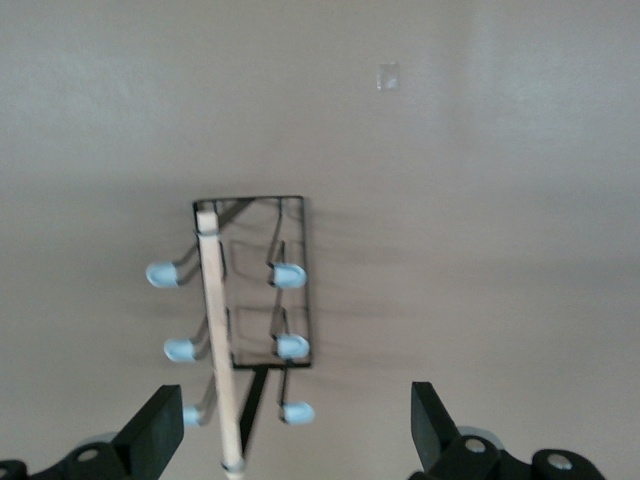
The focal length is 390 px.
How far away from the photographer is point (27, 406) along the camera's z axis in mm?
544

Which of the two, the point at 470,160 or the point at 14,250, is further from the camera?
the point at 14,250

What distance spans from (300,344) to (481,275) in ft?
0.861

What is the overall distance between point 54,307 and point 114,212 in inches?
6.29

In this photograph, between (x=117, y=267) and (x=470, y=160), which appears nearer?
(x=470, y=160)

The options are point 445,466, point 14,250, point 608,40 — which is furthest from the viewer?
point 14,250

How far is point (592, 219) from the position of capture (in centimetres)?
46.5

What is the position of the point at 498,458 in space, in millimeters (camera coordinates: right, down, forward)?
(45, 55, 99)

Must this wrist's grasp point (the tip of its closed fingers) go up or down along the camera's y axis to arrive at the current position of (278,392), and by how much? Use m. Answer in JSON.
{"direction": "down", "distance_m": 0.142}

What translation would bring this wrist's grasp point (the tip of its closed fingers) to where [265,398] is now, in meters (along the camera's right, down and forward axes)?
(-0.070, 0.152, 0.372)

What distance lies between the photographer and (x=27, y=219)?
1.552 feet

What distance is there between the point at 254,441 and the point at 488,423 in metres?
0.334

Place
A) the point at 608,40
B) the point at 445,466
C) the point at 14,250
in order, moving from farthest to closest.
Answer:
the point at 14,250
the point at 608,40
the point at 445,466

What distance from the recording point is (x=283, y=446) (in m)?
0.557

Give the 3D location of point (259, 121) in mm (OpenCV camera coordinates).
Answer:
(-72, -140, 440)

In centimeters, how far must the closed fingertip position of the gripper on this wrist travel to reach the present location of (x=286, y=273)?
17.4

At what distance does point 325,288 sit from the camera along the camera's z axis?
19.36 inches

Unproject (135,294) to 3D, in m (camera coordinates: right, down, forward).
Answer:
(-0.242, 0.065, 0.497)

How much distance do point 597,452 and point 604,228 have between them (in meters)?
0.333

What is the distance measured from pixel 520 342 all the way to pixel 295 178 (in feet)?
1.191

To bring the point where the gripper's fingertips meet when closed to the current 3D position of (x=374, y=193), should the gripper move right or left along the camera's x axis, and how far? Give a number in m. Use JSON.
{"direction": "right", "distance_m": 0.071}

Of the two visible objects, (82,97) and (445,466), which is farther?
(82,97)

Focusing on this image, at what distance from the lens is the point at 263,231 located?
47.3 cm

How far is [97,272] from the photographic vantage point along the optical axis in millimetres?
490

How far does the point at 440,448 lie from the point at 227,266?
404 mm

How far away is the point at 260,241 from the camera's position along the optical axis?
0.477m

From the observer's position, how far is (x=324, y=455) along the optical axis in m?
0.560
